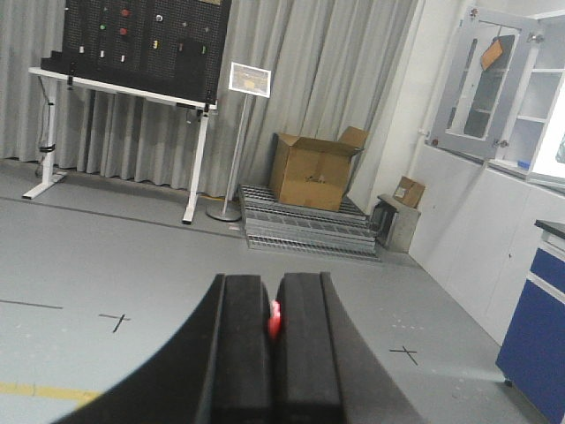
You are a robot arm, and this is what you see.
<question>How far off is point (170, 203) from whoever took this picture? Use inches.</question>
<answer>132.0 inches</answer>
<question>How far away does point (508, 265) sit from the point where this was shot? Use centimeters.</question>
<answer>239.1 centimeters</answer>
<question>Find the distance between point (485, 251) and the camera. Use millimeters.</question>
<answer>2585 millimeters</answer>
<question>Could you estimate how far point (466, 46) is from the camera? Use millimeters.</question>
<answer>2528 millimeters</answer>
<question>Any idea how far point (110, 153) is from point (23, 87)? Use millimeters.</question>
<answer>788 millimeters</answer>
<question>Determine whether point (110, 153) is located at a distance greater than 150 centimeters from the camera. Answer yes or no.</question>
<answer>yes</answer>
